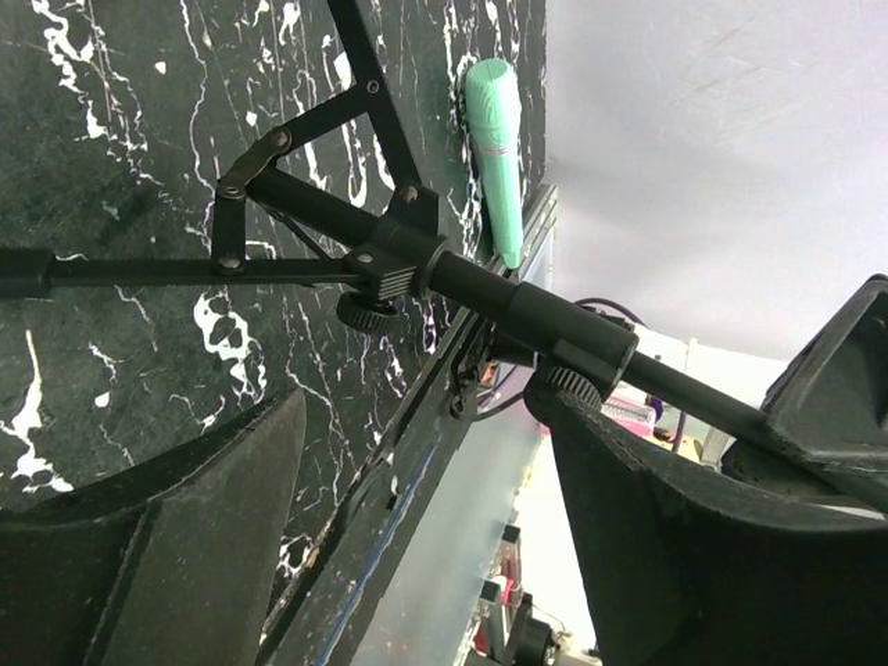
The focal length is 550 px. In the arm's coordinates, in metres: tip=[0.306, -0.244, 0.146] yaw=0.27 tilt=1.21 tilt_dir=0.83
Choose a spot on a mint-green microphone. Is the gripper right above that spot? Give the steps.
Mint-green microphone: at (491, 82)
Going straight down, the gripper lands at: (103, 334)
Error right in the image ≈ 0.320 m
Error up in the image ≈ 0.111 m
Image right, in the arm's axes = (cos(yaw), sin(yaw)) = (cos(0.27), sin(0.27)) = (0.964, 0.267)
Image up, in the arm's axes = (-sin(yaw), cos(yaw)) = (-0.267, 0.964)
Move = error right × image right + error up × image up = 0.320 × (0.964, 0.267) + 0.111 × (-0.267, 0.964) = (0.279, 0.192) m
Target = tip + move = (0.306, -0.244) + (0.279, 0.192) = (0.585, -0.052) m
Length of the move = √(0.279² + 0.192²) = 0.339 m
Lined up (within 0.02 m)? 0.339 ≥ 0.02, so no
